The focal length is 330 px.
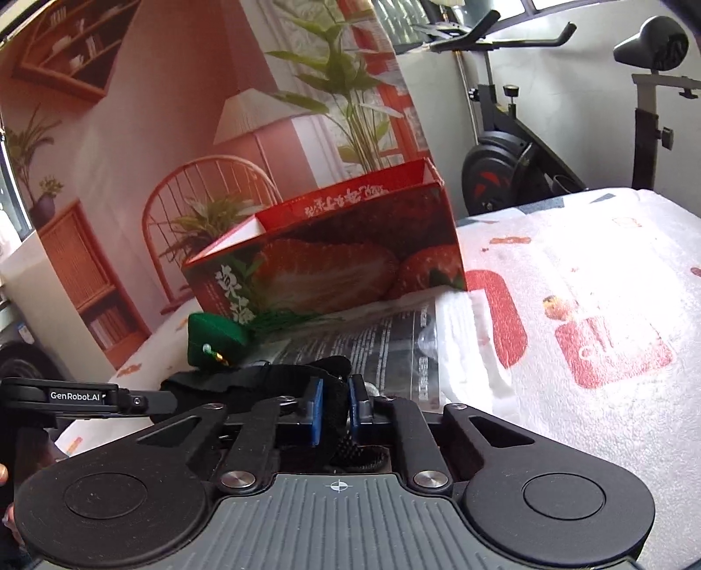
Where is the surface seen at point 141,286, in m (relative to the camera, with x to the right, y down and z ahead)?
(-0.580, -0.061, 0.856)

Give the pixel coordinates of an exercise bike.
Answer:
(525, 149)

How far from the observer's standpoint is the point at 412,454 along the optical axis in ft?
0.21

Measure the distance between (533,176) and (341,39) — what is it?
2.404 ft

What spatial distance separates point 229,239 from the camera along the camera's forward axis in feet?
1.52

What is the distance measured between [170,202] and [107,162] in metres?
0.25

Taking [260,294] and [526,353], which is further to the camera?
[260,294]

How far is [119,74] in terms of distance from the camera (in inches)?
23.74

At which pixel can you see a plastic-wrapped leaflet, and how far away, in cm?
(394, 346), 24.4 cm

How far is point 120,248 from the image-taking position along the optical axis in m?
0.80

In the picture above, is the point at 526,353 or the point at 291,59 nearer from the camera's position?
the point at 526,353

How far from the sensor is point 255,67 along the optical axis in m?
0.72

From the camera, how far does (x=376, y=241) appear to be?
11.65 inches

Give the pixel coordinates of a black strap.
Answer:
(280,372)

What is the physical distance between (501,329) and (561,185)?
580 millimetres

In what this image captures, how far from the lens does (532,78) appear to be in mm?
842

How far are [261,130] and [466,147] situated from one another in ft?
3.14

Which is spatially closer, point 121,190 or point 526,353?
point 526,353

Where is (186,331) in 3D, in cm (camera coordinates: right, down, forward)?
(-27.1, 4.6, 55.2)

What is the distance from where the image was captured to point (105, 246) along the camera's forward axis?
0.78 m
